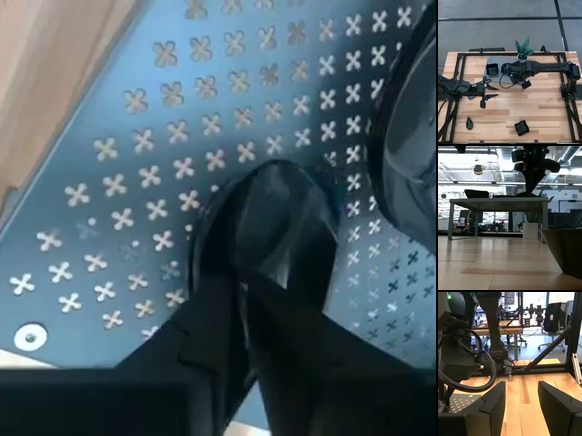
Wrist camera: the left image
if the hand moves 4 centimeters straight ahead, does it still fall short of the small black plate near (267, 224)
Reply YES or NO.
NO.

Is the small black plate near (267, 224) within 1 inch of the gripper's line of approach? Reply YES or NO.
YES.

